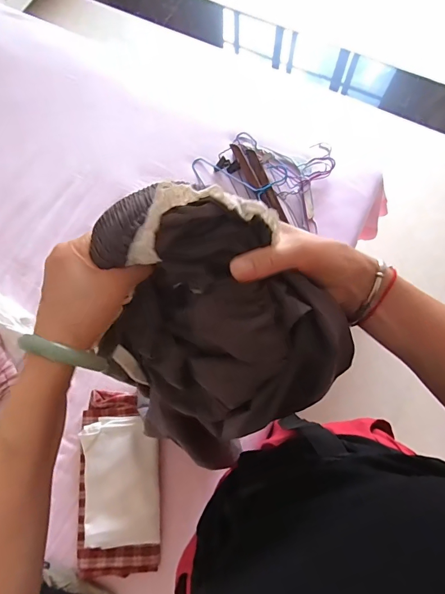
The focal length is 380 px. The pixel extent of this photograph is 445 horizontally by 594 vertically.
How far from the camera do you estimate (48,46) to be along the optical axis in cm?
119.2

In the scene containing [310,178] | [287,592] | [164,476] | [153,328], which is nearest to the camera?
[287,592]

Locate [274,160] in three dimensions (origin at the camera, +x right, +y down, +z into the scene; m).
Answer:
(0.139, -0.365, 1.026)

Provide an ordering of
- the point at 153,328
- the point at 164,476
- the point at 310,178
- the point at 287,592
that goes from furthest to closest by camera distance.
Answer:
the point at 310,178
the point at 164,476
the point at 153,328
the point at 287,592

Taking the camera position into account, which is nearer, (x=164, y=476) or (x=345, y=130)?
(x=164, y=476)

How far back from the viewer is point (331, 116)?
1.382 meters

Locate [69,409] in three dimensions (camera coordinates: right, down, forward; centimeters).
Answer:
(-35.6, 26.3, 89.5)

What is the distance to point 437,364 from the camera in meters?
0.328

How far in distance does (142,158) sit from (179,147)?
0.345 feet

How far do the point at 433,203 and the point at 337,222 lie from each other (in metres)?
0.655

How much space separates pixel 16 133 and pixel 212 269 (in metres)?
1.073

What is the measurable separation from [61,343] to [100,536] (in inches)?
27.38

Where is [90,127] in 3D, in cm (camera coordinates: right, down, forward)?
(-36.6, -47.0, 106.2)

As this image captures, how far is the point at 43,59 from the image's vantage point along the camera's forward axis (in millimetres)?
1178

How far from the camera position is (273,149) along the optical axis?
1.059 meters

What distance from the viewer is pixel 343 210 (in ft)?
3.275

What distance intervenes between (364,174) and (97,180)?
28.91 inches

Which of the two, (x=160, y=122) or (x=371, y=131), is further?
(x=371, y=131)

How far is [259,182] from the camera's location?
3.326ft

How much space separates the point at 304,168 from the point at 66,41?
2.788ft

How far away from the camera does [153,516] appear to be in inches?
31.07

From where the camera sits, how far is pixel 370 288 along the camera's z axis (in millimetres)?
317

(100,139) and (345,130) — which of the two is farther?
(345,130)
